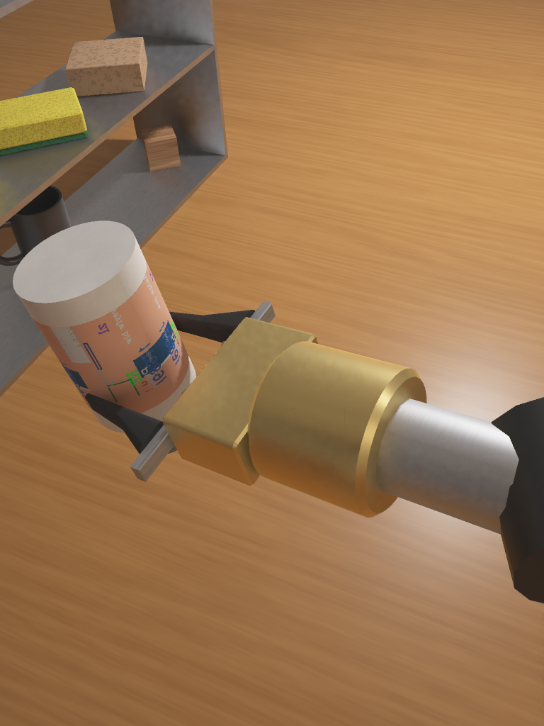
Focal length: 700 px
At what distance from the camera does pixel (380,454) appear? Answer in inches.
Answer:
Approximately 11.2 inches.
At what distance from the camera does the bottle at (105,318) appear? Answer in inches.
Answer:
Approximately 12.9 inches.
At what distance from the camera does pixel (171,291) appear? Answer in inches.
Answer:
Approximately 32.8 inches.
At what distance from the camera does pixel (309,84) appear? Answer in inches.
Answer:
Approximately 47.5 inches.
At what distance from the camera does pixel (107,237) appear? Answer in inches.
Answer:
Approximately 13.5 inches.
